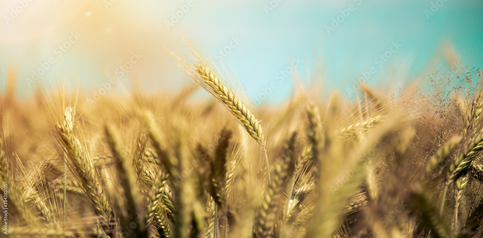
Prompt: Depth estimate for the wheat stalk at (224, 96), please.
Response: approx. 23.9 cm

